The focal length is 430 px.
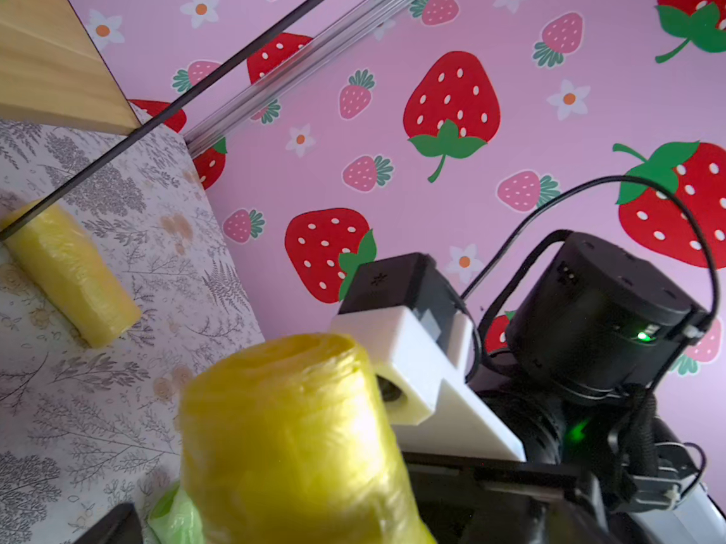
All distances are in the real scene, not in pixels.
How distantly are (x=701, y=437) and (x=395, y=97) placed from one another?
692mm

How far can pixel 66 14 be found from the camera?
299mm

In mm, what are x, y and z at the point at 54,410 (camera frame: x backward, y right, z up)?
(-337, -250, -105)

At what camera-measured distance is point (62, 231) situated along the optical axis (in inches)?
14.60

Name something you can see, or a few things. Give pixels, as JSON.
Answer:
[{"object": "held roll", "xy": [305, 474]}]

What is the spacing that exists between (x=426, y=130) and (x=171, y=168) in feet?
1.467

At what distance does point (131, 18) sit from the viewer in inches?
23.94

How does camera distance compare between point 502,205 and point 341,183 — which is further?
point 341,183

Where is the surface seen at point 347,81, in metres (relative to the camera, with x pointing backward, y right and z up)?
(-0.810, -0.031, 0.339)

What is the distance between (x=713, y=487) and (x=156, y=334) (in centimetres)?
77.2

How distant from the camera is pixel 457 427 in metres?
0.136

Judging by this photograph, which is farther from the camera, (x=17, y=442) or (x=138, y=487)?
(x=138, y=487)

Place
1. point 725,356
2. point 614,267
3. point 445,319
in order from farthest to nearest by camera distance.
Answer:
point 725,356 → point 614,267 → point 445,319

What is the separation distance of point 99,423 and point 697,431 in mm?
757

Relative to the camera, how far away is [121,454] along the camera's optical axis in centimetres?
37.1

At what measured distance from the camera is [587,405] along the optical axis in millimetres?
213

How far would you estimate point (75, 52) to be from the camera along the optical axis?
0.949ft

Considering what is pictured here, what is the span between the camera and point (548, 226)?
27.30 inches
